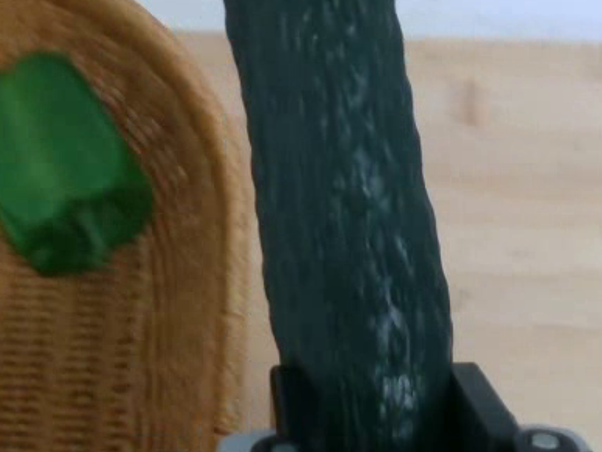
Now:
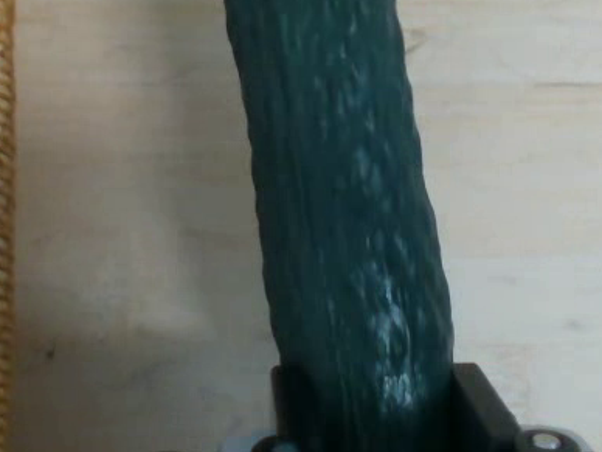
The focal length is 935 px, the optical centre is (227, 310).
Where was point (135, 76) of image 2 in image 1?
hidden
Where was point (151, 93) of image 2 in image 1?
hidden
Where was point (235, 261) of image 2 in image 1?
hidden
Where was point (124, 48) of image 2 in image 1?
hidden
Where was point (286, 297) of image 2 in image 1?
moved
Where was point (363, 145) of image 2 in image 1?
moved
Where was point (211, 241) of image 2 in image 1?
hidden
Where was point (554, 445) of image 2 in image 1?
on the gripper
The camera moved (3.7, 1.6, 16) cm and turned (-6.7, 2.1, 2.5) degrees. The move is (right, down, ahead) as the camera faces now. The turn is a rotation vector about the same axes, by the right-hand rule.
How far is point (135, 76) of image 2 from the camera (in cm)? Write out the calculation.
Same point in image 1: hidden, so can't triangulate
Depth by eye ≈ 26.9 cm
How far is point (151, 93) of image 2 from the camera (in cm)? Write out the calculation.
Same point in image 1: hidden, so can't triangulate
Depth by eye ≈ 26.8 cm
